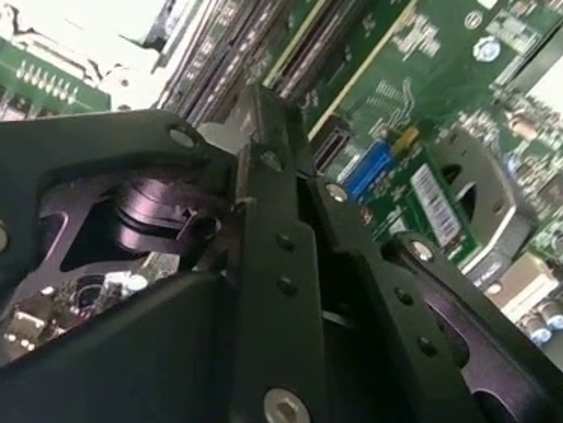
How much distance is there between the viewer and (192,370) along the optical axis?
0.244 feet

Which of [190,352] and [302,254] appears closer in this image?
[190,352]

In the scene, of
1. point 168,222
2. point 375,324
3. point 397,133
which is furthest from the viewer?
point 397,133

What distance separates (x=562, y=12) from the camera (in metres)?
0.194

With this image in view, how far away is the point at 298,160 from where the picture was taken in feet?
0.458

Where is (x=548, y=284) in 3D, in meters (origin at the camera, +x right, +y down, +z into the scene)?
(0.102, 0.027, 0.242)

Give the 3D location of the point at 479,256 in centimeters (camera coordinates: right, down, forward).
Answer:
(5.0, 1.1, 16.0)

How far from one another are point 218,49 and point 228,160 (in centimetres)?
7.7

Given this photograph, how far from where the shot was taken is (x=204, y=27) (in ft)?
0.619

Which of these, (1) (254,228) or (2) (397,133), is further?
(2) (397,133)

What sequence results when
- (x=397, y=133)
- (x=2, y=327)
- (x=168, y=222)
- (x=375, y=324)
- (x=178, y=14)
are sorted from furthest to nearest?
(x=397, y=133), (x=178, y=14), (x=168, y=222), (x=375, y=324), (x=2, y=327)

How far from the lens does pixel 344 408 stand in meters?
0.082

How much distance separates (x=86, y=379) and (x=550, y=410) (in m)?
0.074

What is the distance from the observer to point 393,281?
0.105m

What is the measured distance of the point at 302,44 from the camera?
19.3cm

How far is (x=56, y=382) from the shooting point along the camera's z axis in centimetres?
6.3

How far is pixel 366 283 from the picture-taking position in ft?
0.337

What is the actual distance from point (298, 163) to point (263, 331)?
0.066 metres

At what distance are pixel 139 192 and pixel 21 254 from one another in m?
0.042

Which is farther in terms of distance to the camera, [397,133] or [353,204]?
[397,133]

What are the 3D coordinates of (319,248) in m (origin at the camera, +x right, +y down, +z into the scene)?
(0.007, 0.007, 0.117)

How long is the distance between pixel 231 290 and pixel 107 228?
37 millimetres
